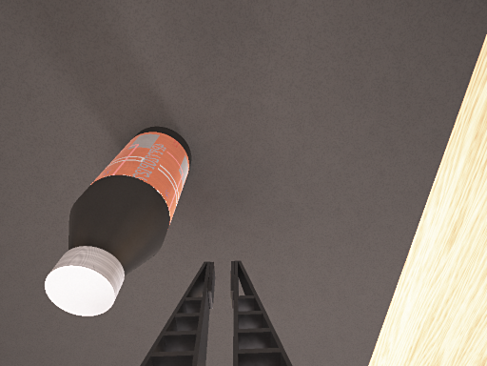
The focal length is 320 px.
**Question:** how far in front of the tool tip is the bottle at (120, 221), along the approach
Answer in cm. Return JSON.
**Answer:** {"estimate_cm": 2.0}

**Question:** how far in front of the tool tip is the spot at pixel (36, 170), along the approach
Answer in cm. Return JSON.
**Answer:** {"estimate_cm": 14.8}

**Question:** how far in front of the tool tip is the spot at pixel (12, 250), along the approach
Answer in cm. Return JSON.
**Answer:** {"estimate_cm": 14.8}

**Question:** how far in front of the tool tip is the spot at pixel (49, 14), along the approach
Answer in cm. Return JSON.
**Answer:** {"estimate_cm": 14.8}

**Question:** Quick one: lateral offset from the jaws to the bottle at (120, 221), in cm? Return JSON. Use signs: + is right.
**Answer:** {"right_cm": -5.2}

